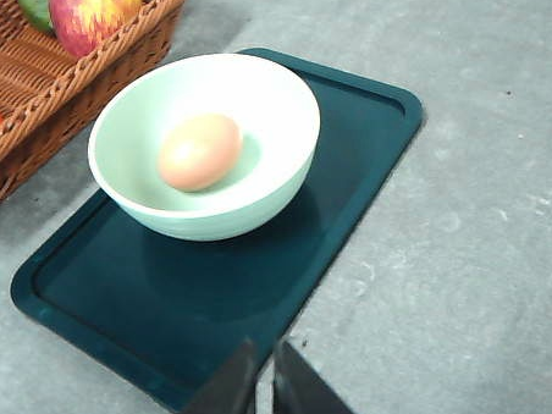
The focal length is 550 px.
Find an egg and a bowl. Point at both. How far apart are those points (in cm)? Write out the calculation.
Egg: pixel (199, 150), depth ≈ 34.1 cm
Bowl: pixel (272, 105), depth ≈ 35.2 cm
Gap in the image plane ≈ 5.5 cm
Depth gap = 35.2 - 34.1 = 1.1 cm
Straight-line distance = √(gap in the image plane² + depth gap²) = √(5.5² + 1.1²) = 5.6 cm
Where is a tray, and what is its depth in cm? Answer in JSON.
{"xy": [156, 305], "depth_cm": 31.7}
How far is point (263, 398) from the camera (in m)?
0.283
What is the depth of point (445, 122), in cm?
38.3
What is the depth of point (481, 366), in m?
0.281
